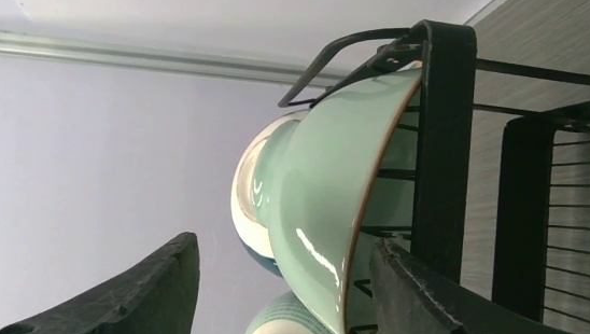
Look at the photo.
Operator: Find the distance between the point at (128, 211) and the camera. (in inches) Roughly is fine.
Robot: about 30 in
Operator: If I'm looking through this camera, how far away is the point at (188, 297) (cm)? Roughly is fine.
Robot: about 13 cm
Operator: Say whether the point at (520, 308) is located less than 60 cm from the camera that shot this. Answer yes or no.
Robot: yes
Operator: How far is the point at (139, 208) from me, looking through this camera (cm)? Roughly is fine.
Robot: about 76 cm
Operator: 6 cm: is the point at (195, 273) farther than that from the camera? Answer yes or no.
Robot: yes
